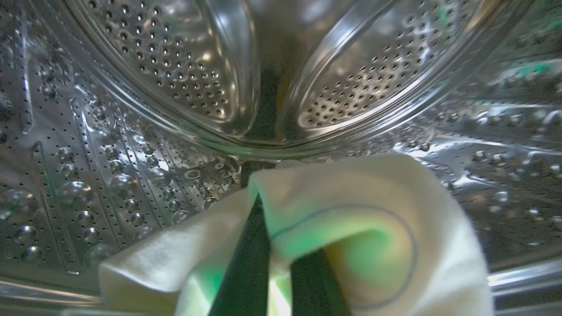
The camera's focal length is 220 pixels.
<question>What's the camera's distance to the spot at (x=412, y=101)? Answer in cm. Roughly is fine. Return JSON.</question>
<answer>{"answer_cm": 27}</answer>
